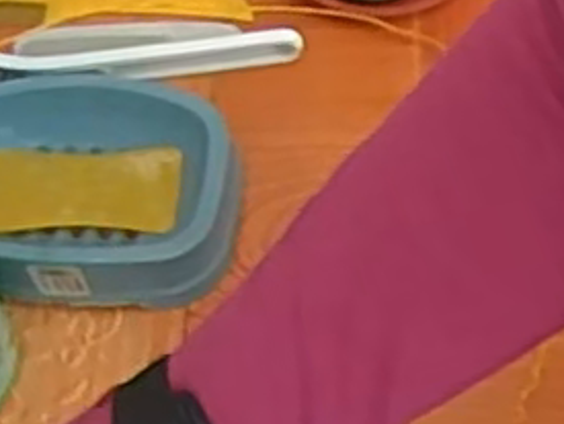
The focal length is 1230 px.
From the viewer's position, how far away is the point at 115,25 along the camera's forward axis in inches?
29.44

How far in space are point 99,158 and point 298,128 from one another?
11.1 cm

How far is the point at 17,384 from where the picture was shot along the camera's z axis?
2.068 feet

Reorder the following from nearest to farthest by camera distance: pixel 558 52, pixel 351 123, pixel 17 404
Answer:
pixel 558 52 < pixel 17 404 < pixel 351 123

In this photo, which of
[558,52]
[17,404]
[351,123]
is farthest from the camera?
[351,123]

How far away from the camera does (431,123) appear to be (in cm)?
36.2

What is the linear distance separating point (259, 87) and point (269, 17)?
0.156 ft

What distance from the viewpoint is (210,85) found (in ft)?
2.350

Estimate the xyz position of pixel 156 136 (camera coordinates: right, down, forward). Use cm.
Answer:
(-6.7, -4.1, 66.6)

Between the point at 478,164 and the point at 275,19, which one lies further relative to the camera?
the point at 275,19

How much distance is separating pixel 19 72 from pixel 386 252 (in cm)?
39.6

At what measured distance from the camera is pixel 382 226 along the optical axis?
36.5 cm

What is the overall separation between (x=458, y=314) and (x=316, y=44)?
36.5 centimetres

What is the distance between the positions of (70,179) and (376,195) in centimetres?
33.2

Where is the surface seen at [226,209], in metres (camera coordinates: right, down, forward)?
(-0.028, -0.001, 0.636)

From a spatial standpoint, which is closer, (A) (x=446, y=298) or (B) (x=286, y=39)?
(A) (x=446, y=298)

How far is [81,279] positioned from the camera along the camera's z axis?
0.618 m

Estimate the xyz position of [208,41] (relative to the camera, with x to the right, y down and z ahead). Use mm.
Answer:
(-43, -98, 713)

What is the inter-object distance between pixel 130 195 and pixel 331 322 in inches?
11.59

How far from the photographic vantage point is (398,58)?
706 millimetres

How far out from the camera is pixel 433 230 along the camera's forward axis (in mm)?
361

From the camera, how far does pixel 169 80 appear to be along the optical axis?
0.716 meters
